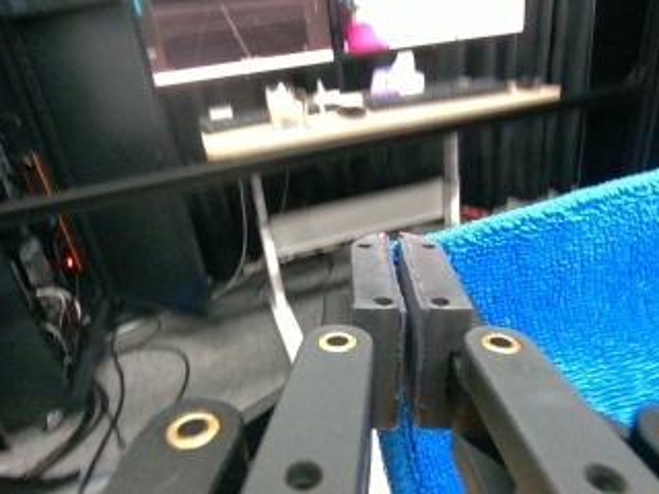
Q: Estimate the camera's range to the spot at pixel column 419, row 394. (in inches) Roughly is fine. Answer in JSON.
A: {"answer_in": 3}
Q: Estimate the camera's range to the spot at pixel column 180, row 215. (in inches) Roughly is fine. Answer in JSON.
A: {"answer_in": 54}
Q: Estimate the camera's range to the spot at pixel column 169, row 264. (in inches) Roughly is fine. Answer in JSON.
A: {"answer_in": 59}
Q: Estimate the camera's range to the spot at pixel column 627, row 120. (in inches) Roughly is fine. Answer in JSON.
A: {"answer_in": 49}
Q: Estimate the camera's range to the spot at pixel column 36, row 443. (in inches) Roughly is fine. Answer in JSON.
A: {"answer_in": 50}
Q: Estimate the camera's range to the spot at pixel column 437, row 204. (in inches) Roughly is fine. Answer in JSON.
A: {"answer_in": 70}
